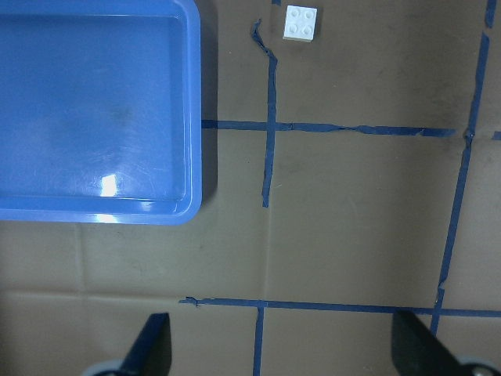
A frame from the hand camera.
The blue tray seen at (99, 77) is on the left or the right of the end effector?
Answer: left
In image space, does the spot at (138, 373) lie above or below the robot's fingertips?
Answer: below
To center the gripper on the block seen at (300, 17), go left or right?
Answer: right
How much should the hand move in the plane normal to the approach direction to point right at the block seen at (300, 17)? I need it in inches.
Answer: right: 1.5 inches, then up: 8.6 inches
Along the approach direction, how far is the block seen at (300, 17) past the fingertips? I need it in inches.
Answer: 9.7 inches
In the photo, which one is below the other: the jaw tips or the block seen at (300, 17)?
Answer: the jaw tips
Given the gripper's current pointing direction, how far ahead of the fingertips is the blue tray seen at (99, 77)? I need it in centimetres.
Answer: 28.2 centimetres
